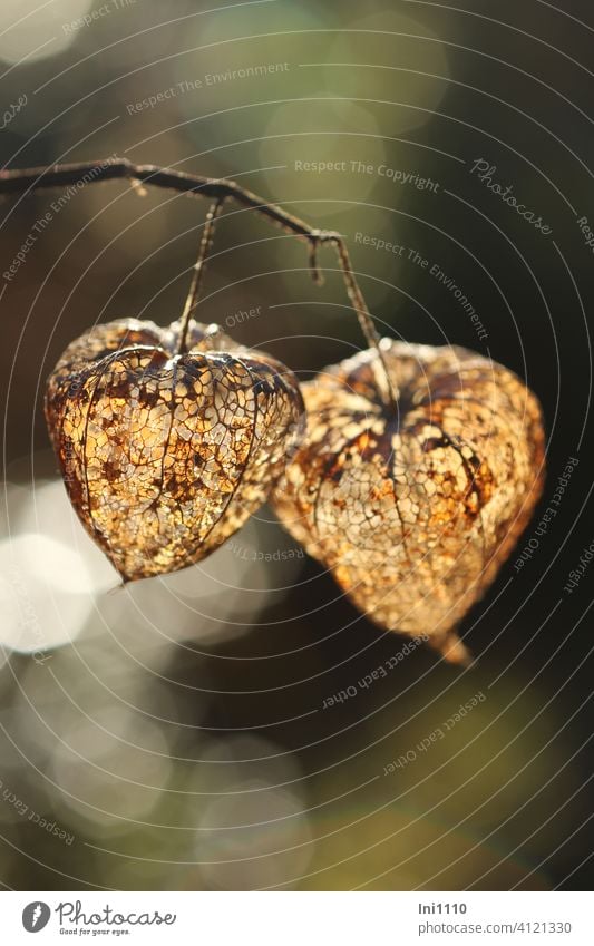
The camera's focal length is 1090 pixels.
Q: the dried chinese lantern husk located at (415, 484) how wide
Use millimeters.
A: Approximately 45 mm
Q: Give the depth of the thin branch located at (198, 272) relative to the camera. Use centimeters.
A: Approximately 16.9 cm
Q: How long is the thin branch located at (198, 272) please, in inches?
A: Approximately 1.0 in
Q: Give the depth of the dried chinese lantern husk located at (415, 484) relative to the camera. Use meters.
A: Approximately 0.166 m
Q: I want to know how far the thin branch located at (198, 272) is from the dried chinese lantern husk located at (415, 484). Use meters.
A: Approximately 0.047 m
